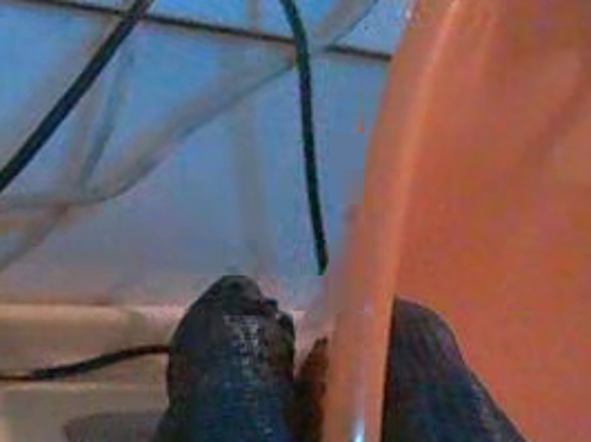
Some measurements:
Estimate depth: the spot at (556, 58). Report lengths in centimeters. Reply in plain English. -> The spot at (556, 58) is at a depth of 14.8 cm.
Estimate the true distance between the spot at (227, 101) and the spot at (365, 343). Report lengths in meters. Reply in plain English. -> The segment joining the spot at (227, 101) and the spot at (365, 343) has a length of 0.438 m.
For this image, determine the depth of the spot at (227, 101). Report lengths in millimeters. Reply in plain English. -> The range from the camera to the spot at (227, 101) is 501 mm.
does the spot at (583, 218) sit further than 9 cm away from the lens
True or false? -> True.
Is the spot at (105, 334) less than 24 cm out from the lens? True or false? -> False.
